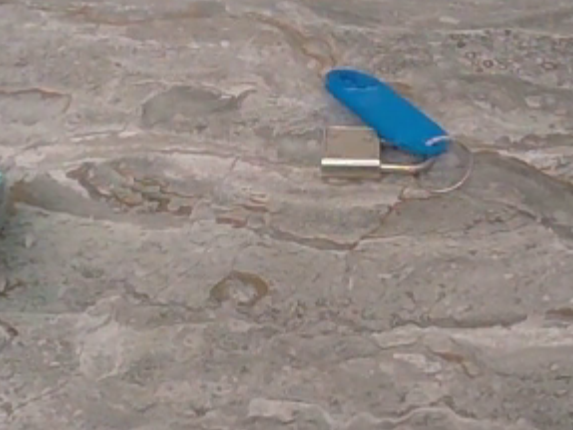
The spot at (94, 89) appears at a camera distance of ten inches.
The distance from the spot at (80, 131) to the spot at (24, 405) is four inches.
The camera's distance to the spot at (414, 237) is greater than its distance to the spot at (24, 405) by one inch.
